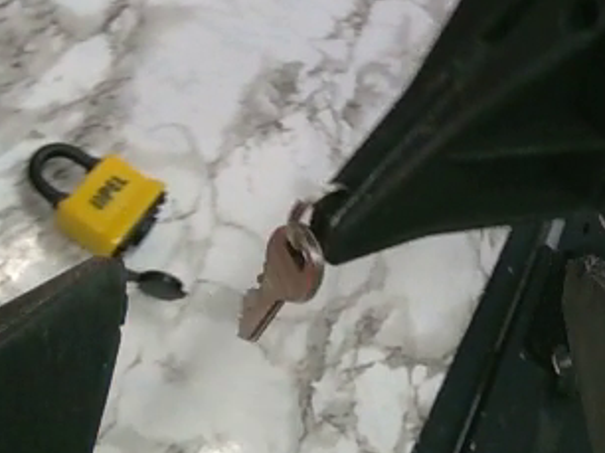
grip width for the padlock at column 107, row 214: 4.6 cm.
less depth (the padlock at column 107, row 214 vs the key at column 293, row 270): The key.
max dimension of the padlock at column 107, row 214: 6.8 cm.
